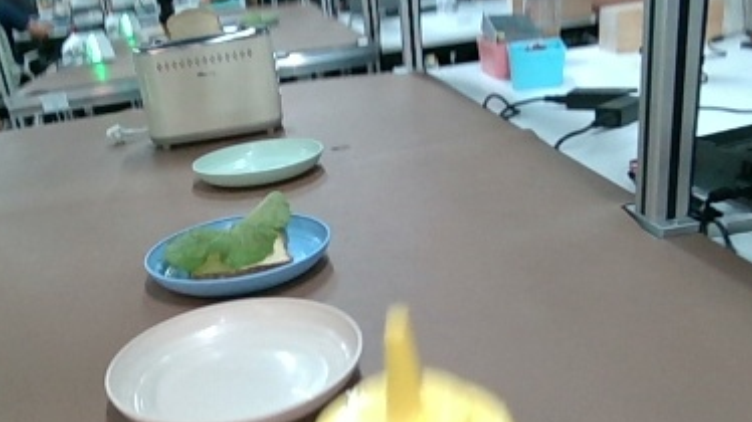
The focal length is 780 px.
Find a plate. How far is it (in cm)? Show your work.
Position in the image: (228, 370)
Endpoints: (105, 386), (358, 354)
Apparent span = sqrt((358 - 105)^2 + (386 - 354)^2) = 255 px
Real span ≈ 19.2 cm
Depth = focal length * real span / apparent span = 780 * 19.2 / 255 = 58.7 cm
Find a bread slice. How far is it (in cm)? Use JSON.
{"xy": [214, 270], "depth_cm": 78.1}
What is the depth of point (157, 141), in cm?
140.5
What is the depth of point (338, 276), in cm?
77.2
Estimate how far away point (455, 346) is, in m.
0.613
